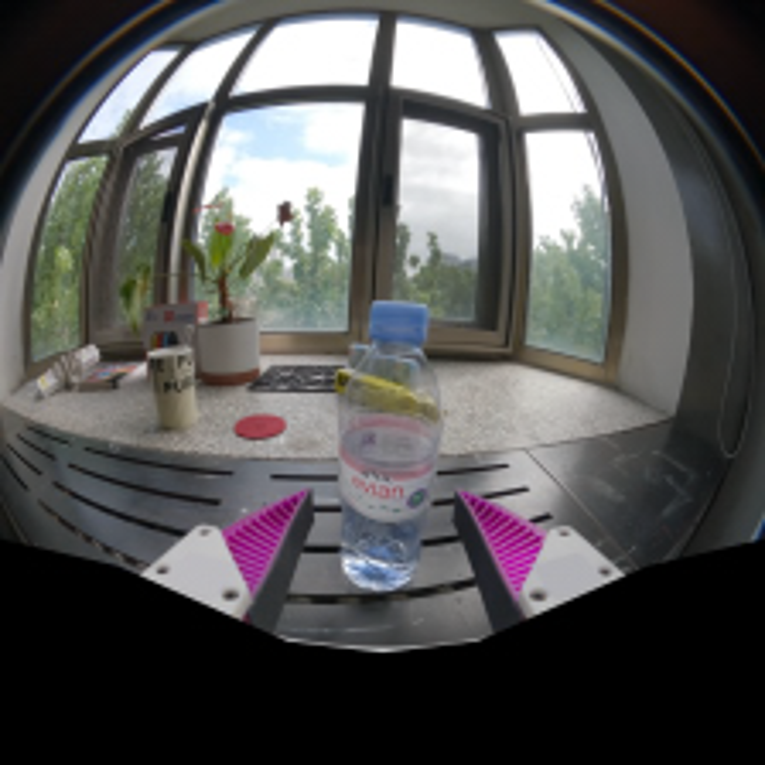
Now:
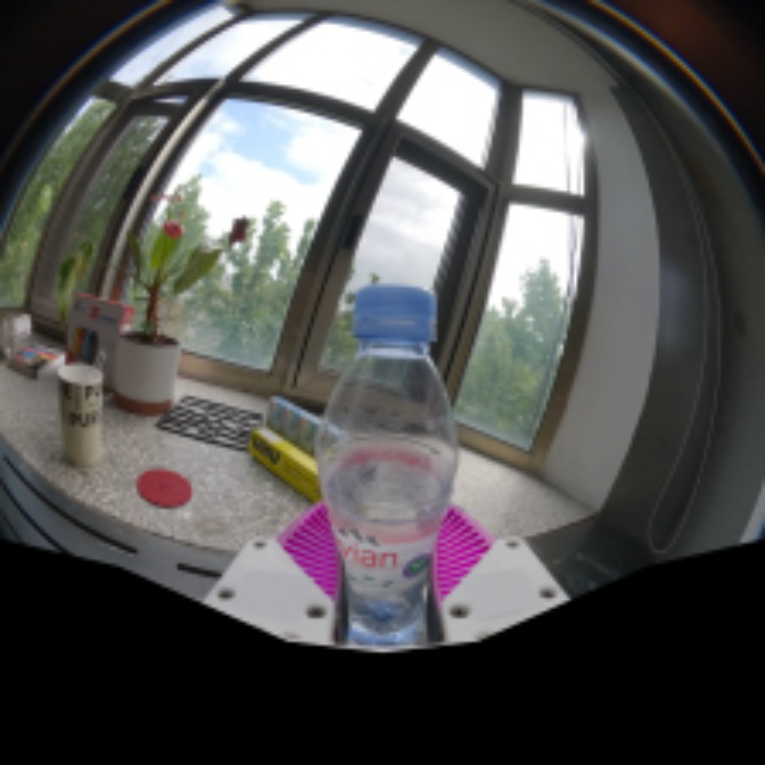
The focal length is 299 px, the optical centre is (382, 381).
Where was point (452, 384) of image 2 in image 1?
[519, 311]
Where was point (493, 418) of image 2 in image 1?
[564, 338]
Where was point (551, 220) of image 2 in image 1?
[568, 140]
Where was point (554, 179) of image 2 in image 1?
[556, 102]
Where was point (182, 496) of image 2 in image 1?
[277, 429]
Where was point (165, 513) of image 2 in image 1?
[261, 443]
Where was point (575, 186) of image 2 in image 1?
[577, 104]
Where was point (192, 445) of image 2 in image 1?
[284, 396]
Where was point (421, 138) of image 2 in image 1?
[421, 95]
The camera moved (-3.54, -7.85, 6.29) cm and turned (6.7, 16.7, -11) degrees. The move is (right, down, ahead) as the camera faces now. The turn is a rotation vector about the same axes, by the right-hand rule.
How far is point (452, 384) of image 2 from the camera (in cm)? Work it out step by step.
Same point in image 1: (519, 311)
Lens distortion: too large to triangulate
Depth ≈ 115.5 cm
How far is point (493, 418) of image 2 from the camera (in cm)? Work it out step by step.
Same point in image 1: (564, 338)
Lens distortion: too large to triangulate
Depth ≈ 113.2 cm
